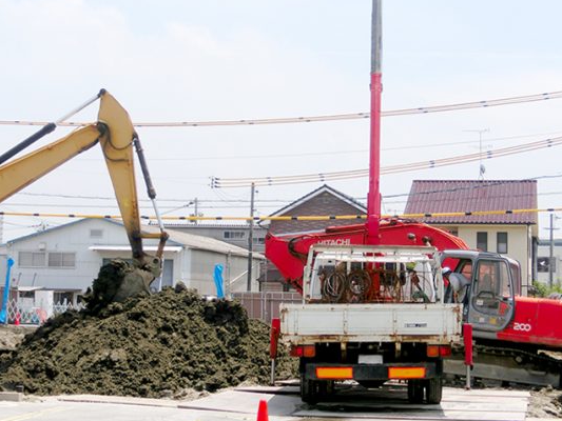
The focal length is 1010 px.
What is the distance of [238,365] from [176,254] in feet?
120

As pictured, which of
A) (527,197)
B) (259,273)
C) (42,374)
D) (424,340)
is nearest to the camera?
(424,340)

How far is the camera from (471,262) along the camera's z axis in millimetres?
20289

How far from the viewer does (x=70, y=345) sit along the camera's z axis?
18.6 m

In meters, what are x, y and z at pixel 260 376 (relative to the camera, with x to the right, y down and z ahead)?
(-0.38, 3.13, 18.96)

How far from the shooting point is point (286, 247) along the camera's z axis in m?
21.8

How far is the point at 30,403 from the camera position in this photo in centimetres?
1552

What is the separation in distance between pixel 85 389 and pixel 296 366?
486 cm

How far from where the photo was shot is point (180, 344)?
18885 millimetres

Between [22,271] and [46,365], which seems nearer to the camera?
[46,365]

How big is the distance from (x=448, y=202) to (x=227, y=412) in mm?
39648

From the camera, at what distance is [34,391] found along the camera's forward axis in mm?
17143

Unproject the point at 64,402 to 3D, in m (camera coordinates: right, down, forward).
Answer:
(-3.39, 3.02, 15.81)

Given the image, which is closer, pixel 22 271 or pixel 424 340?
pixel 424 340

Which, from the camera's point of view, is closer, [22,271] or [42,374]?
[42,374]

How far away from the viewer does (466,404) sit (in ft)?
53.0

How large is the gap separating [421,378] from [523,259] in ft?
120

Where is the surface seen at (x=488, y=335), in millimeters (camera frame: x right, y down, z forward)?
(4199, 2526, 20354)

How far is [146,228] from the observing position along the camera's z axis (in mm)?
54303

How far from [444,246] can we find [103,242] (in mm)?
40039

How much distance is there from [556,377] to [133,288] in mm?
8732

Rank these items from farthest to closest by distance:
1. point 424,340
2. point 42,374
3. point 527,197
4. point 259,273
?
1. point 259,273
2. point 527,197
3. point 42,374
4. point 424,340

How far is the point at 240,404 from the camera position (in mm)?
15774
